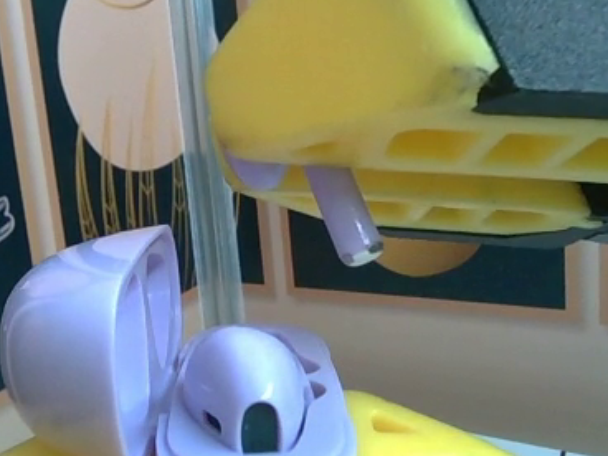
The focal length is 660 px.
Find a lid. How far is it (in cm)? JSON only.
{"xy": [91, 321], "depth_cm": 6.4}
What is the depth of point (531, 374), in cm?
68.3
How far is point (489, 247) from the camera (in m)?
0.68
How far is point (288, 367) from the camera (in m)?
0.07
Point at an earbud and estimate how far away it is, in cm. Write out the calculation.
Position in the image: (245, 384)
Opposite edges: (184, 369), (306, 410)
Size in pixels = √((306 - 184)² + (410 - 369)²) = 129 px
Real size ≈ 1.3 cm
Distance = focal length · real size / size in pixels = 660 · 1.3 / 129 = 6.7 cm
